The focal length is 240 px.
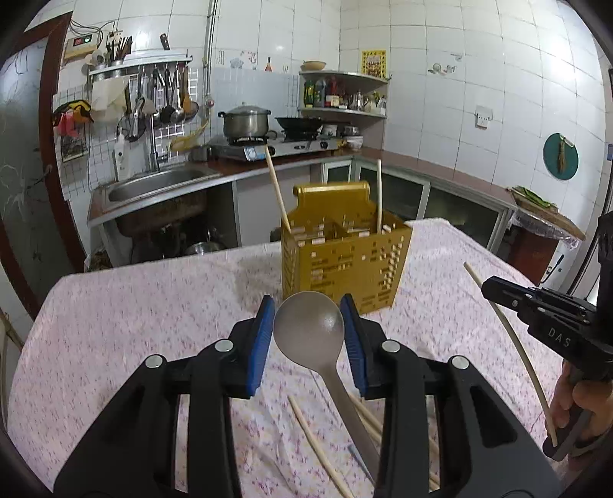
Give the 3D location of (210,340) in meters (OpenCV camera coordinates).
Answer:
(-0.121, 0.122, 0.264)

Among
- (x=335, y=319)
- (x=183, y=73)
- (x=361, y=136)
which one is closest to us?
(x=335, y=319)

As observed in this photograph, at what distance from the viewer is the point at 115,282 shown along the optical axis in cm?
33.2

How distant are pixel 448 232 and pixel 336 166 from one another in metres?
0.998

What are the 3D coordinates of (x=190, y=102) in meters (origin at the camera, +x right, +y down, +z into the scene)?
(-0.637, -0.777, 1.019)

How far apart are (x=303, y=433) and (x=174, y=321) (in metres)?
0.223

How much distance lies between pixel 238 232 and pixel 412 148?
1534 millimetres

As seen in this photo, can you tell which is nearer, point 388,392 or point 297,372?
point 388,392

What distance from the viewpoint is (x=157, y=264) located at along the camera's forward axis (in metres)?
0.391

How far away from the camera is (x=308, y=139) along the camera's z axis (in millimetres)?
1312

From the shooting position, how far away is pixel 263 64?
1.302 metres

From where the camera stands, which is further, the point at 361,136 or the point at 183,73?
the point at 361,136

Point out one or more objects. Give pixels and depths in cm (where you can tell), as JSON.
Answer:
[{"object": "steel pot", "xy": [245, 122], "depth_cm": 104.8}, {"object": "corner shelf", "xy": [345, 92], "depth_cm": 168.7}, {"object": "metal spoon", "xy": [309, 326], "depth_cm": 11.7}, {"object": "sink", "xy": [153, 188]}, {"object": "black wok", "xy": [300, 123], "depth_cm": 132.6}]

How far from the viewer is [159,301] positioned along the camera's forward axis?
0.310 meters

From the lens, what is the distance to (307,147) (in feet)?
4.134

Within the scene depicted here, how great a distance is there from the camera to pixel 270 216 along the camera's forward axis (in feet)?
4.144

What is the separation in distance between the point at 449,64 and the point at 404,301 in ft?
6.315

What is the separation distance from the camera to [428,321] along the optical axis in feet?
0.991
